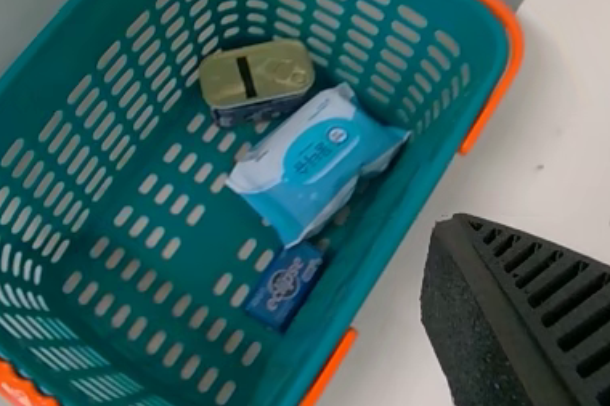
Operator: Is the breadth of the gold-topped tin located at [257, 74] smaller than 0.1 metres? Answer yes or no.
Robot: Yes.
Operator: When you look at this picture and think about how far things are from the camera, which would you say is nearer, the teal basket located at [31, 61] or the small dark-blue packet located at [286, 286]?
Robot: teal basket
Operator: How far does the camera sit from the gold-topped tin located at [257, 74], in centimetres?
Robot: 56.2
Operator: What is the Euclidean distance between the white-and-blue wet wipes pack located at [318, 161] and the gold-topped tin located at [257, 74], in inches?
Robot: 3.9
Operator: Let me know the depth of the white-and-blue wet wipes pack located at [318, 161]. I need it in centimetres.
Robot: 53.0
